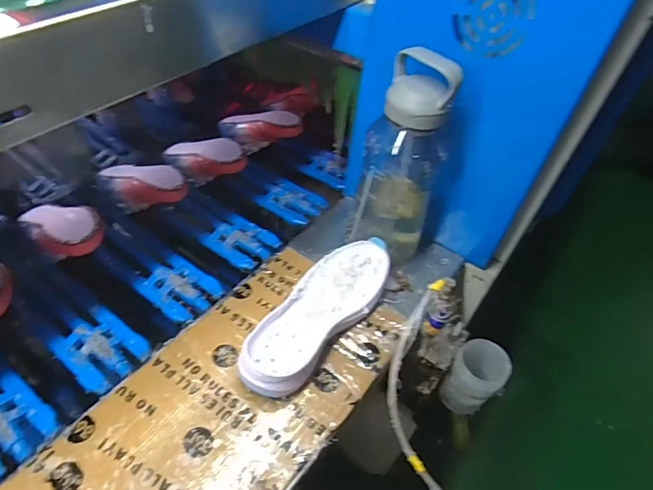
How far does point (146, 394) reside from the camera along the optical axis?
513mm

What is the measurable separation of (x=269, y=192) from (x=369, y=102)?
27.0 centimetres

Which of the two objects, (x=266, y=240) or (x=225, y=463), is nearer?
(x=225, y=463)

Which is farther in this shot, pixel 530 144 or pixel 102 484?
pixel 530 144

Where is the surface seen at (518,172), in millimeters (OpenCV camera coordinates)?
(258, -97, 611)

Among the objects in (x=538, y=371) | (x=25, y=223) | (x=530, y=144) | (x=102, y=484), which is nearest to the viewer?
(x=102, y=484)

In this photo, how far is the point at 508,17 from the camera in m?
0.525

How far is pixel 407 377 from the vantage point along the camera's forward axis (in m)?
0.744

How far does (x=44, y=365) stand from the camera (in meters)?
0.776

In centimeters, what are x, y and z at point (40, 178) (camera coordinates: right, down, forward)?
(-56.0, -12.9, 82.4)

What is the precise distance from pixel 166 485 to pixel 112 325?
268 mm

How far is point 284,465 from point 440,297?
0.940ft

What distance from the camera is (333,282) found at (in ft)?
2.103

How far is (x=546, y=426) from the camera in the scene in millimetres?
1891

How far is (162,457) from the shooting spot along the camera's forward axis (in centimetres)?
46.6

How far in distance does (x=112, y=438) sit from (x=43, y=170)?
611 mm

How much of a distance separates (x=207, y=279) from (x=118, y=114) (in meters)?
0.477

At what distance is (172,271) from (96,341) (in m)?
0.161

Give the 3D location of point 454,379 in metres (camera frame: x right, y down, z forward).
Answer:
(0.196, 0.208, 0.683)

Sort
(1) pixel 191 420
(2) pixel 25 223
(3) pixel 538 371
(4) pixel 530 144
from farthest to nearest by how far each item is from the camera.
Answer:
1. (3) pixel 538 371
2. (2) pixel 25 223
3. (4) pixel 530 144
4. (1) pixel 191 420

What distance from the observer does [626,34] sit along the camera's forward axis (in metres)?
0.492

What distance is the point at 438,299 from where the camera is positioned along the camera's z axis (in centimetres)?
59.9

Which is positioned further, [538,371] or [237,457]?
[538,371]
